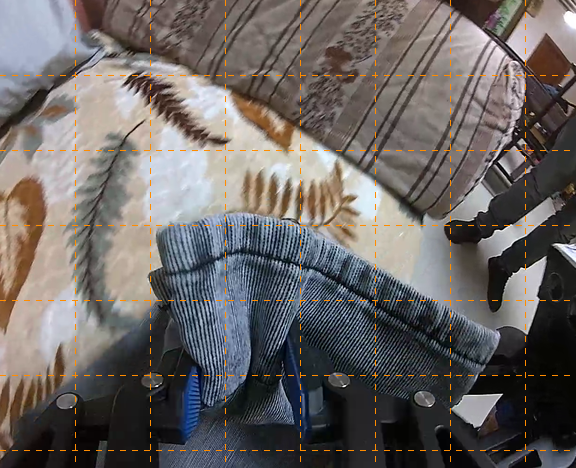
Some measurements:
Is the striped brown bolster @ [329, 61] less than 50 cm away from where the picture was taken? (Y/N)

Y.

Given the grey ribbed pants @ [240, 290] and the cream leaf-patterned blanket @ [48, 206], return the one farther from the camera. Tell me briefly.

Farther: the cream leaf-patterned blanket

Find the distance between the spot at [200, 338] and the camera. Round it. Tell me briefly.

8 cm, roughly.

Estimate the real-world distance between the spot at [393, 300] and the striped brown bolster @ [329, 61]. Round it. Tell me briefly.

Close to 36 cm.

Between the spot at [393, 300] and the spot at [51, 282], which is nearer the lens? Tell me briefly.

The spot at [393, 300] is closer.

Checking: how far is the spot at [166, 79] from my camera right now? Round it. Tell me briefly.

It's 37 cm away.

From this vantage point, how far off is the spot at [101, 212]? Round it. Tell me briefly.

Close to 25 cm.

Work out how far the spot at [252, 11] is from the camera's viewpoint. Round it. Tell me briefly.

It's about 34 cm away.

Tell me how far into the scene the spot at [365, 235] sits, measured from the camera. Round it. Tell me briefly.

It's roughly 33 cm from the lens.

